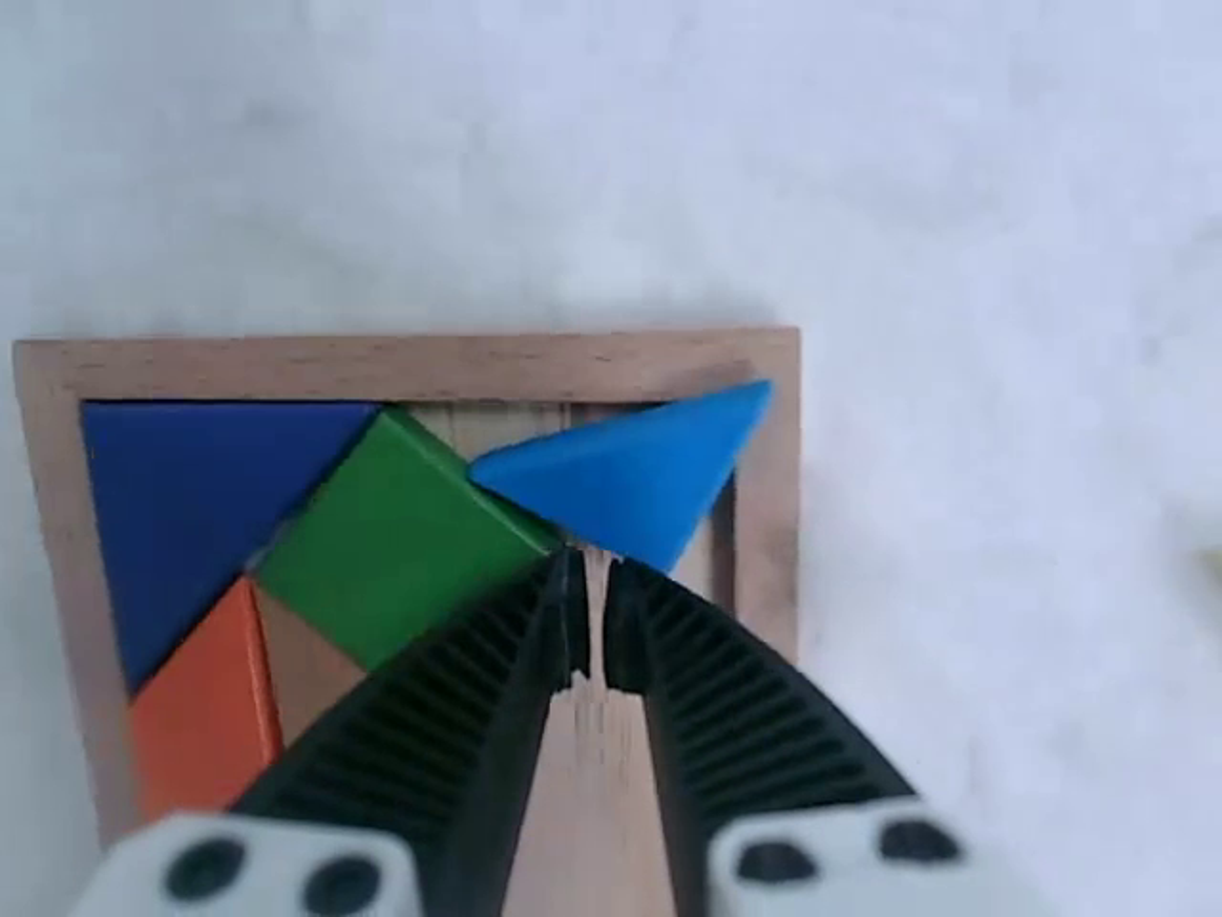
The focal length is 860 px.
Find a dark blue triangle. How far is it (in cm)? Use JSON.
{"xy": [182, 488], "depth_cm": 13.4}
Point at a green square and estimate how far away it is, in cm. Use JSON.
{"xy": [392, 537], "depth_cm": 13.2}
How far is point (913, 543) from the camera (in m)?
0.14
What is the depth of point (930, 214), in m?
0.12
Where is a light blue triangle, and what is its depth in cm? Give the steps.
Pixel: (621, 476)
Edges: (616, 414), (654, 568)
Size in pixels = √((654 − 616)² + (568 − 414)²) = 159 px
Physical size ≈ 2.3 cm
Depth = focal length × physical size ÷ size in pixels = 860 × 2.3 ÷ 159 = 12.4 cm
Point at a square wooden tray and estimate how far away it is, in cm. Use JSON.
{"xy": [764, 537], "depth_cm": 13.0}
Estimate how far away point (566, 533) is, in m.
0.14
